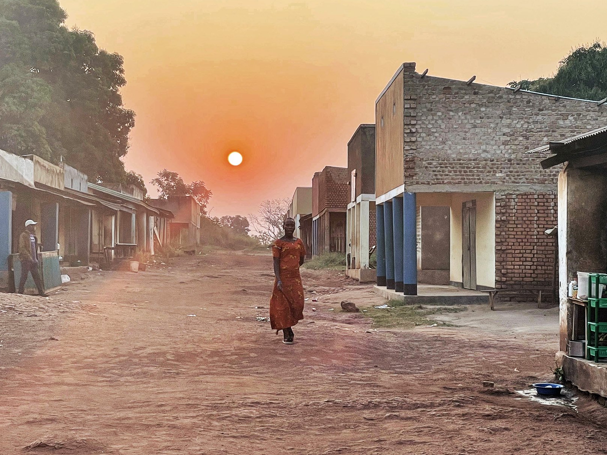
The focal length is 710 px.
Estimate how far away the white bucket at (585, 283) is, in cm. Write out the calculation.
Edge pixels: (577, 286), (605, 286)
Real size ≈ 28.6 cm
Apparent size = 605 - 577 = 28 px
Distance from the camera = focal length × real size / apparent size = 710 × 28.6 / 28 = 725.2 cm
